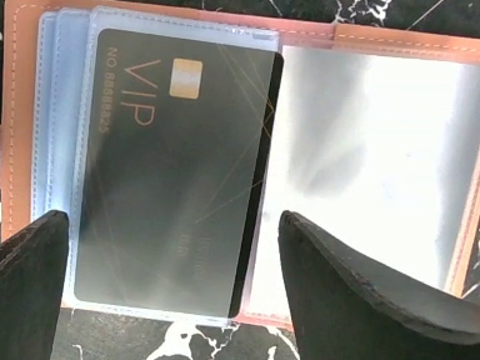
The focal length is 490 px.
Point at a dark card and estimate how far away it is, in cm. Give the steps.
Position in the image: (183, 108)
Edge pixels: (153, 309), (191, 40)
Size in the image = √((191 − 153)² + (309 − 40)²) = 272 px
True size ≈ 8.7 cm
Distance = focal length × true size / size in the image = 490 × 8.7 / 272 = 15.7 cm
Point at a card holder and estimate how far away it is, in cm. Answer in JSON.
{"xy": [328, 49], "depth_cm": 14.8}
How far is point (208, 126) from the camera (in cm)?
14.5
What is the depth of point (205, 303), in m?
0.161
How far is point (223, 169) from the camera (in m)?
0.148
